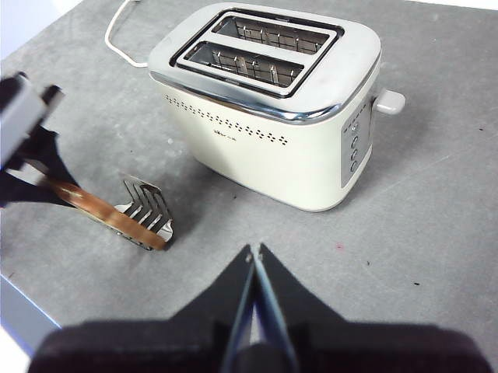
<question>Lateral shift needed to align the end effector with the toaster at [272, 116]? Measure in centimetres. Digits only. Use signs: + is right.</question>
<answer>1.6</answer>
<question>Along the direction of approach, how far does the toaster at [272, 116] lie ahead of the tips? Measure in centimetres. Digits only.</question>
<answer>22.3</answer>
